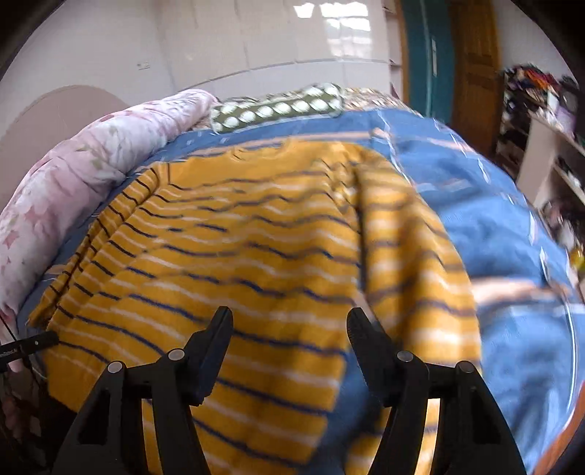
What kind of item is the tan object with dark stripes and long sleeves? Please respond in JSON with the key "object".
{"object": "long-sleeved top"}
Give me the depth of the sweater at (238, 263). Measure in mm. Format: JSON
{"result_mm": 205}
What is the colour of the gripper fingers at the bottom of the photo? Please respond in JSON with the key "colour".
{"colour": "black"}
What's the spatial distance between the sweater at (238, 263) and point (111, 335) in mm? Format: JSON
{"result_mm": 158}
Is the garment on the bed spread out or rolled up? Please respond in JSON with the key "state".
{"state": "spread out"}
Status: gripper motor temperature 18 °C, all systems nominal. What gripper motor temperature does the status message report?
The reported gripper motor temperature is 18 °C.
